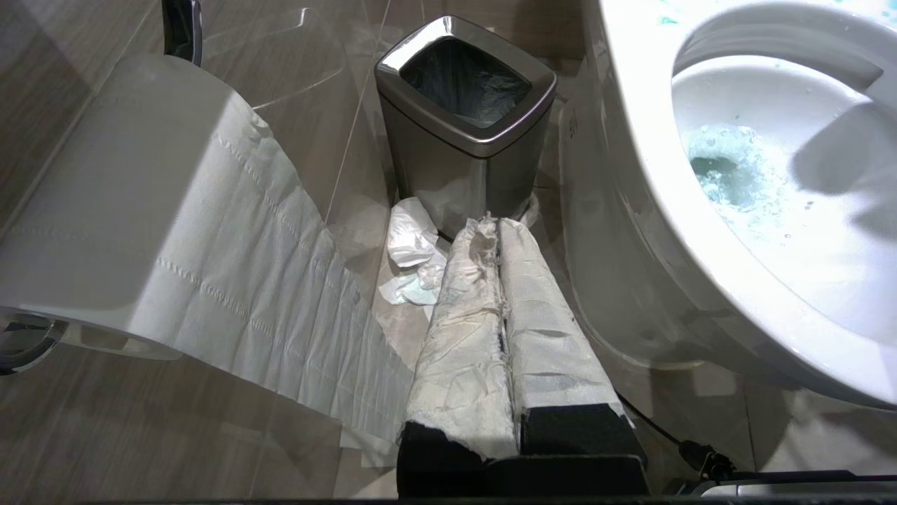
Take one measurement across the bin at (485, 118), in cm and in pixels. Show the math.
True size ≈ 24.8 cm
Edge pixels: (388, 139), (551, 105)
Apparent size = √((551 − 388)² + (139 − 105)²) = 167 px
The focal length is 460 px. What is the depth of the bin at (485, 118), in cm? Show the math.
Depth = focal length × true size ÷ apparent size = 460 × 24.8 ÷ 167 = 68.3 cm
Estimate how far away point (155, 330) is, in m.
0.147
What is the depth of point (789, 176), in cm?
57.9
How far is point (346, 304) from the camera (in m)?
0.340
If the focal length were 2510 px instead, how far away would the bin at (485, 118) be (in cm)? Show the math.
Depth = focal length × true size ÷ apparent size = 2510 × 24.8 ÷ 167 = 372.7 cm
